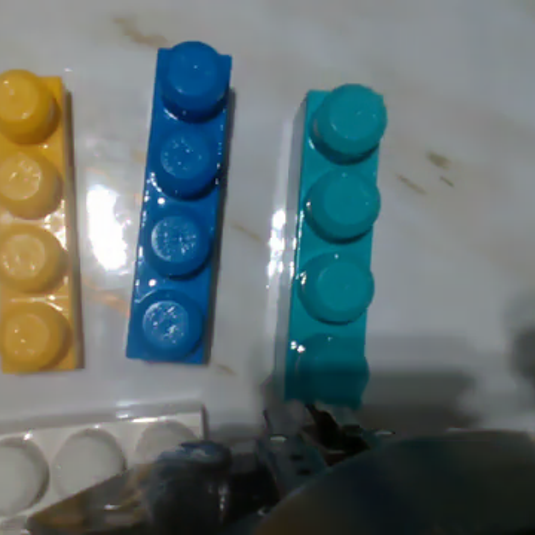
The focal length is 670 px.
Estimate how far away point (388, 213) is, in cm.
30.0
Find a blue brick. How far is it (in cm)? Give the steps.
Pixel: (183, 195)
Edge pixels: (143, 198), (219, 206)
Size in pixels = √((219 − 143)² + (206 − 198)²) = 76 px
Actual size ≈ 2.8 cm
Depth = focal length × actual size ÷ size in pixels = 670 × 2.8 ÷ 76 = 24.7 cm
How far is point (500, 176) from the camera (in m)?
0.303
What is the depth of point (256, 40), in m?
0.307
